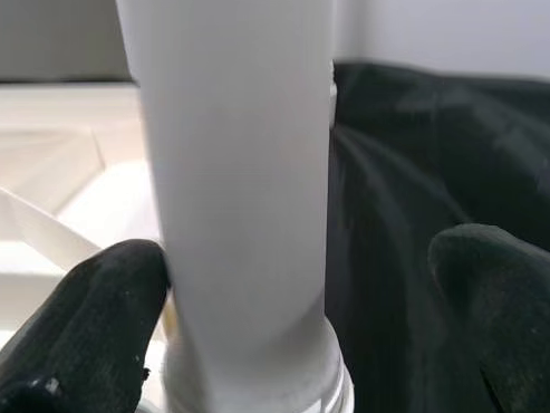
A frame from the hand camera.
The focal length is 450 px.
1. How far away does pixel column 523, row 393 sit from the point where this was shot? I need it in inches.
2.7in
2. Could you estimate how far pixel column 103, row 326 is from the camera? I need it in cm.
6.6cm
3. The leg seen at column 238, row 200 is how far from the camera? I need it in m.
0.082m
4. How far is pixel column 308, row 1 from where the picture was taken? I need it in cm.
7.3cm
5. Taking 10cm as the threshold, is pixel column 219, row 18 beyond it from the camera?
no
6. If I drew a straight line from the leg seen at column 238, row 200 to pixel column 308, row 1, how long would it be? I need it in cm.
3.6cm
